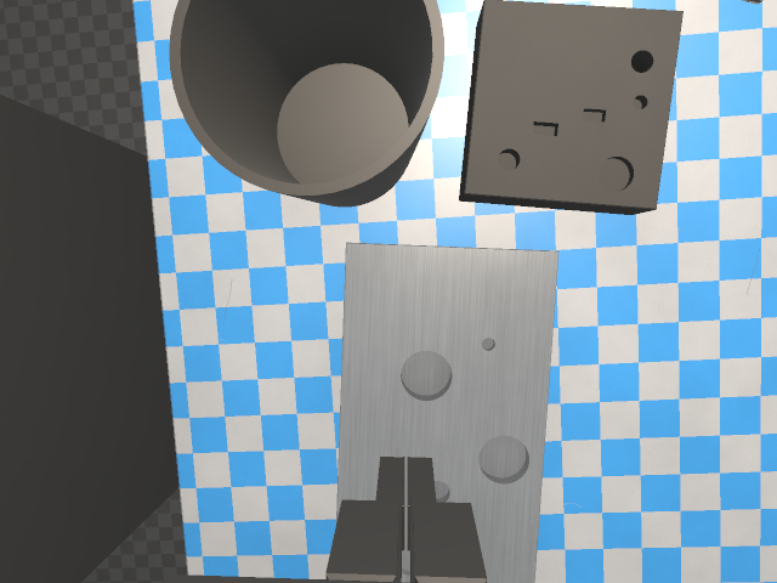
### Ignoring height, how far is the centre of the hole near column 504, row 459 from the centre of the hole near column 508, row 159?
6.0 in.

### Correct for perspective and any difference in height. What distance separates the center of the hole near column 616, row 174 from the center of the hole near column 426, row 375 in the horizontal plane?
5.2 in.

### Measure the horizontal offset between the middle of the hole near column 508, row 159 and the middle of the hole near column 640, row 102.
2.5 in.

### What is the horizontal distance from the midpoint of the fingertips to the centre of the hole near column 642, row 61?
8.2 in.

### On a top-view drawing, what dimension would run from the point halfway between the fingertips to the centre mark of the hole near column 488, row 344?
2.4 in.

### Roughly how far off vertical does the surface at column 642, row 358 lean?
90 degrees.

